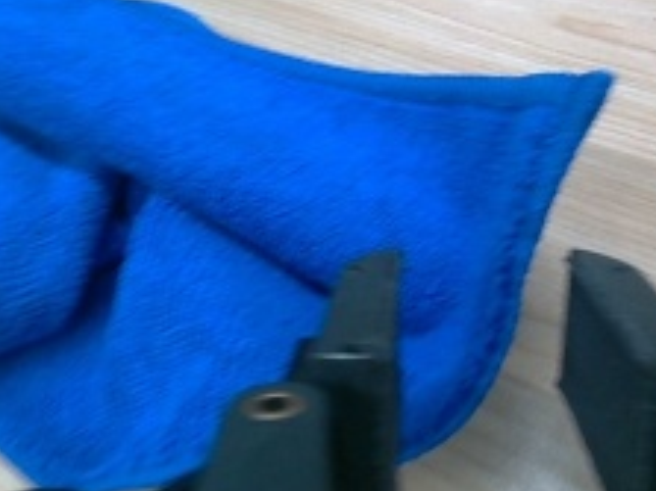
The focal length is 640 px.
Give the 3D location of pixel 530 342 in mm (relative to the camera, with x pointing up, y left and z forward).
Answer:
(-21, -45, 136)

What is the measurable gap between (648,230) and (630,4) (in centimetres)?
9.0

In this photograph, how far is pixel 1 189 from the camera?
178 mm

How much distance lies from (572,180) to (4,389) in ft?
0.491

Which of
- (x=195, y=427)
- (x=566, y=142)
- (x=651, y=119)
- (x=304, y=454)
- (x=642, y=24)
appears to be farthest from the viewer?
(x=642, y=24)

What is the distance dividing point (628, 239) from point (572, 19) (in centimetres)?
8.8

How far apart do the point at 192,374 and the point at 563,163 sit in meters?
0.088

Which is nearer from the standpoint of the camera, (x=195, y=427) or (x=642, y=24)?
(x=195, y=427)

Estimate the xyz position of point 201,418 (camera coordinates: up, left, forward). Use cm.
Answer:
(-3.5, 2.5, 13.3)

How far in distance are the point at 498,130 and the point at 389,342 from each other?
7.4cm

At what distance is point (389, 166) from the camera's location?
0.148 m

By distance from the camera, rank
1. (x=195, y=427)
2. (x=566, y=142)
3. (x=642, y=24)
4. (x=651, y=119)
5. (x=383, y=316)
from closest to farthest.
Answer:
1. (x=383, y=316)
2. (x=566, y=142)
3. (x=195, y=427)
4. (x=651, y=119)
5. (x=642, y=24)

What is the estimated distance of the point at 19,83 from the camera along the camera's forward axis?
0.604ft

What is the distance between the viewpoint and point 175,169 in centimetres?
16.6

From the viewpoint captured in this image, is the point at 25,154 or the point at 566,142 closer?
the point at 566,142

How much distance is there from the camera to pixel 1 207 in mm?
173

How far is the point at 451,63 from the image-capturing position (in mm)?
199

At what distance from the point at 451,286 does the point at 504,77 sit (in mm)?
53

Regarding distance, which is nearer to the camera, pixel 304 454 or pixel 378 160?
pixel 304 454

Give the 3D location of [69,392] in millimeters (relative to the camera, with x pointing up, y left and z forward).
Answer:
(-34, 58, 156)

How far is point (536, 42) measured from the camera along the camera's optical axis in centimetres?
19.3

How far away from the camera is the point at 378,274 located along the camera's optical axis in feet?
0.310

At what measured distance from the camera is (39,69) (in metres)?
0.183
